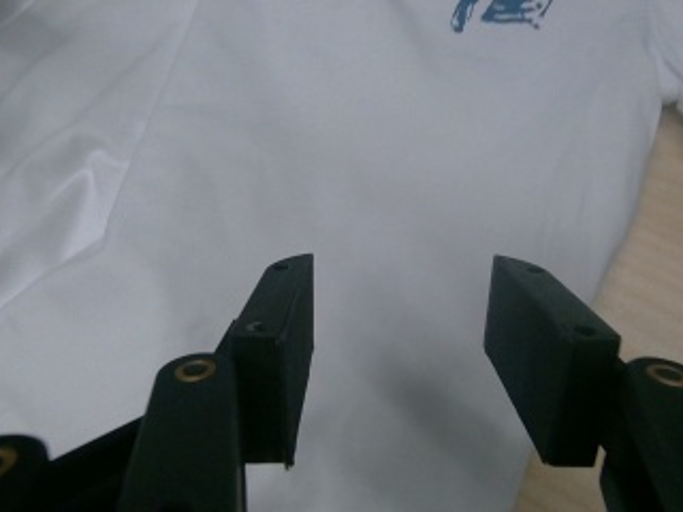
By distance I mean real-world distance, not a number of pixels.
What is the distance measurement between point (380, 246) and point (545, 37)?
0.123 metres

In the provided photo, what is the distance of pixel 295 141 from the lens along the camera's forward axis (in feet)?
0.637

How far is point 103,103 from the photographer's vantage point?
8.40 inches

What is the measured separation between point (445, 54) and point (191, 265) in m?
0.141

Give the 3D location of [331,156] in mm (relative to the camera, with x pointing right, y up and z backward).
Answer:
(-4, 40, -189)

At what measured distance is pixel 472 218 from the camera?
173 mm

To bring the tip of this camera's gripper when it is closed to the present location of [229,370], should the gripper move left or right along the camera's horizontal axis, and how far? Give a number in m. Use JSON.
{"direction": "left", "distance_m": 0.028}

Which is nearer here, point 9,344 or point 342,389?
point 342,389

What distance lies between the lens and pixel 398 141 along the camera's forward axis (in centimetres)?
18.9

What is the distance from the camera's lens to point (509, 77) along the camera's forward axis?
0.195 metres

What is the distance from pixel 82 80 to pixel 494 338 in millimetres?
222

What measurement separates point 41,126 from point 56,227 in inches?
2.13

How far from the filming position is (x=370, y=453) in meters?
0.148

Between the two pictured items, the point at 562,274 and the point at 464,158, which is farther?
the point at 464,158

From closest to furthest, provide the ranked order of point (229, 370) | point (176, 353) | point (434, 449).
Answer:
point (229, 370) < point (434, 449) < point (176, 353)

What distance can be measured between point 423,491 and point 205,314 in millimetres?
95

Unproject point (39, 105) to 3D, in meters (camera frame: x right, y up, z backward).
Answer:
(-0.140, 0.070, -0.218)

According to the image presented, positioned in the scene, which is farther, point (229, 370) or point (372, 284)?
point (372, 284)

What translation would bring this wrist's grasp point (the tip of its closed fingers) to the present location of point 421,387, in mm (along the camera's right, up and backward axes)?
(14, -37, -41)

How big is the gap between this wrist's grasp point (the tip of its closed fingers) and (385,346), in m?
0.054

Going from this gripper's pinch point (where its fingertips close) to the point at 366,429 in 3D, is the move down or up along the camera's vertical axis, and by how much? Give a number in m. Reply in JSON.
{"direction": "down", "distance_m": 0.050}

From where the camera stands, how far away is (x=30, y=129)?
8.38 inches

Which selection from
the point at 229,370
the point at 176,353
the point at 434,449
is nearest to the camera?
the point at 229,370

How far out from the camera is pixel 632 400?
0.202 ft

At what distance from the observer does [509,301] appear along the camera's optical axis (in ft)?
0.289

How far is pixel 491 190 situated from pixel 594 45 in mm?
87

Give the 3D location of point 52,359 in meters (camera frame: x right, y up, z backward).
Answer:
(-0.106, -0.038, -0.172)
